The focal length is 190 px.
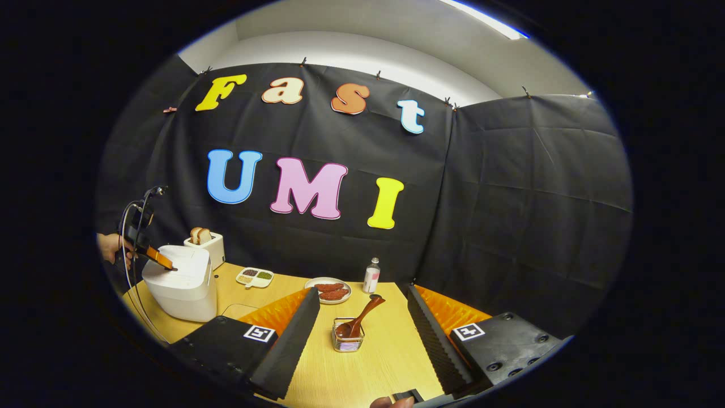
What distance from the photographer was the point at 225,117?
25.71 inches

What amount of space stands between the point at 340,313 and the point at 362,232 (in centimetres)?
49.4

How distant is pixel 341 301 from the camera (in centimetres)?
61.8

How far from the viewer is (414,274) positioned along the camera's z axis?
42.01 inches

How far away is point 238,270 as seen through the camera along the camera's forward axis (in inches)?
26.75

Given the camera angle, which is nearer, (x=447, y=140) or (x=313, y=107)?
(x=313, y=107)

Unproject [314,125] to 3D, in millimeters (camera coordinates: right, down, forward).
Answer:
(-250, -487, 826)

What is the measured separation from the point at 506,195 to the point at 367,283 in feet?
2.632

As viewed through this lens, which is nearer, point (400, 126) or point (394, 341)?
point (394, 341)

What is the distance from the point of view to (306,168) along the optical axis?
84.3 centimetres

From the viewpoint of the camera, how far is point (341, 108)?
86.0 centimetres

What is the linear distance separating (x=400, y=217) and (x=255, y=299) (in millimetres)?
847

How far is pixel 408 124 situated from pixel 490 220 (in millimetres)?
764

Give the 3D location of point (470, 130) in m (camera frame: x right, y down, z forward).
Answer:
(0.681, -0.557, 0.898)

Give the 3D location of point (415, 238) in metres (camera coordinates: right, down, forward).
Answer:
(0.316, 0.201, 1.036)

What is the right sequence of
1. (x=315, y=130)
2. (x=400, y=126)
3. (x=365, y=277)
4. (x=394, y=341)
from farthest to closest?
(x=400, y=126) → (x=315, y=130) → (x=365, y=277) → (x=394, y=341)

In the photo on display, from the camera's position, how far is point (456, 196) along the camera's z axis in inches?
37.25

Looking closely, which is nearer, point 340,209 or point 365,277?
point 365,277

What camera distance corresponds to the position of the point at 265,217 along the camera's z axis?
81.5 centimetres

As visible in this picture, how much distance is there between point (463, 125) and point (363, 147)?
2.330 feet

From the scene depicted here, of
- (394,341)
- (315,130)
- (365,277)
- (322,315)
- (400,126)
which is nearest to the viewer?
(394,341)

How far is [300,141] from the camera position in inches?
32.32

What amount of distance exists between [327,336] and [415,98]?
1473 millimetres
